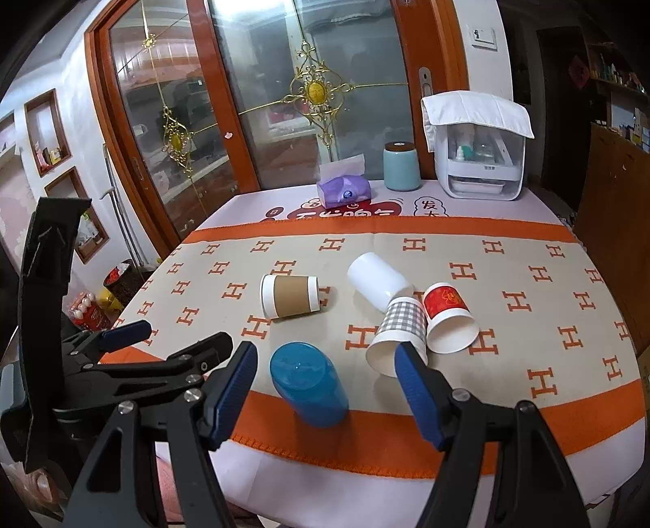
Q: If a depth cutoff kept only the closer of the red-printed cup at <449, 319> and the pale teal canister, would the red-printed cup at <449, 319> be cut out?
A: No
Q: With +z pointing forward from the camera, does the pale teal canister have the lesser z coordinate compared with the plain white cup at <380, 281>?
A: No
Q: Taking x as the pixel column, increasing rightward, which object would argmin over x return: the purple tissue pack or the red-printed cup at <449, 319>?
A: The purple tissue pack
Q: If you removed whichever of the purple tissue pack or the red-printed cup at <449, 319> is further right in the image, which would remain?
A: The purple tissue pack
